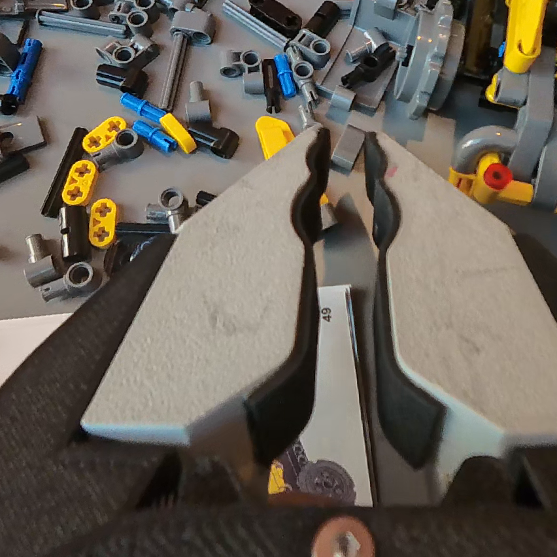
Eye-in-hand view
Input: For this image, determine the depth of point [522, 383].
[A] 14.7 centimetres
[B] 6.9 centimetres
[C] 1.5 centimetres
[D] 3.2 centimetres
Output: [B] 6.9 centimetres
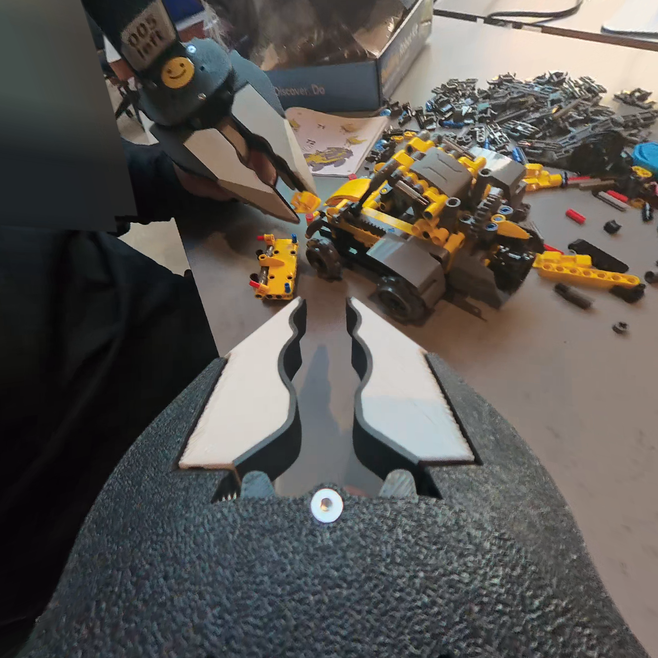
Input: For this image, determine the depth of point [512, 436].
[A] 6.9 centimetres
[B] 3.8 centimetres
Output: [A] 6.9 centimetres
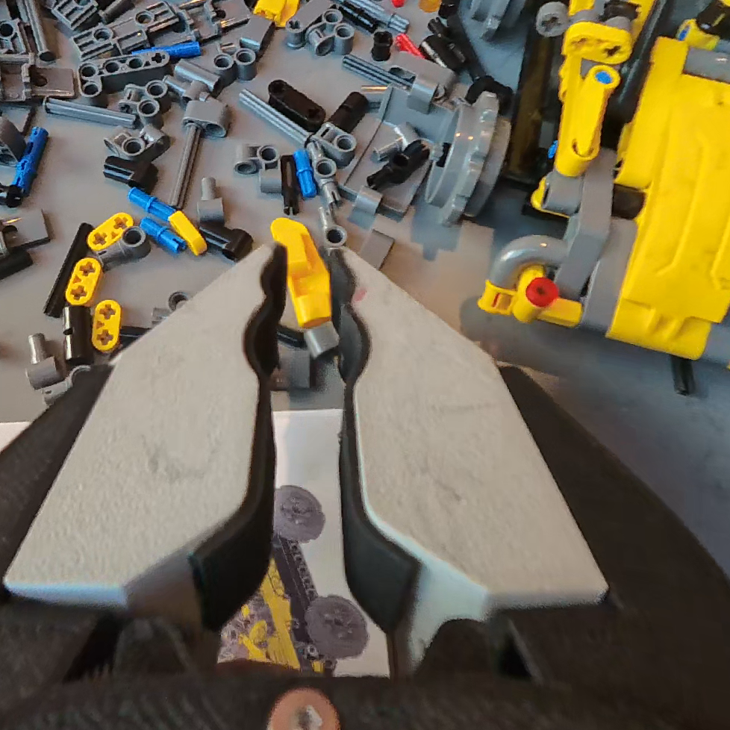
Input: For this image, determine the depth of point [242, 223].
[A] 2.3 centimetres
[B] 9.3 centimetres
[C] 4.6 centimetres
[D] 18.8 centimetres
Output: [D] 18.8 centimetres
